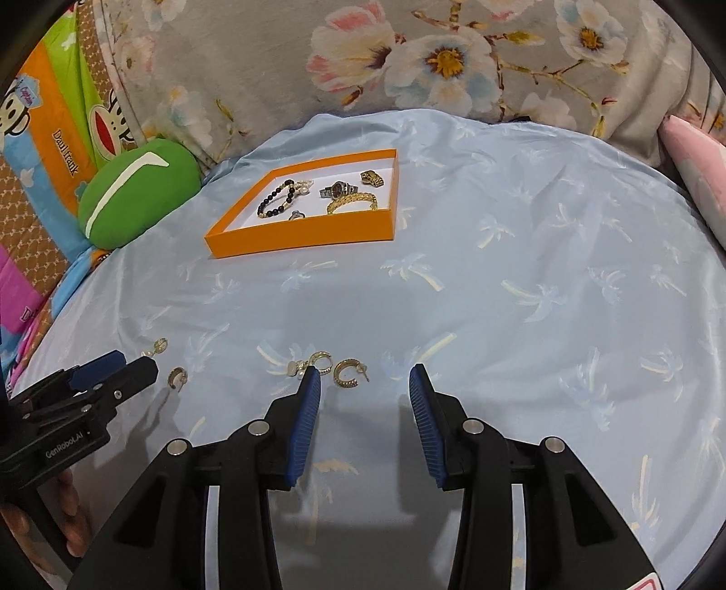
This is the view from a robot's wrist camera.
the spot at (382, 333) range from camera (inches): 7.0
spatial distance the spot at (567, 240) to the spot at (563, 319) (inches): 3.9
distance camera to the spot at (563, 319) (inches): 6.1
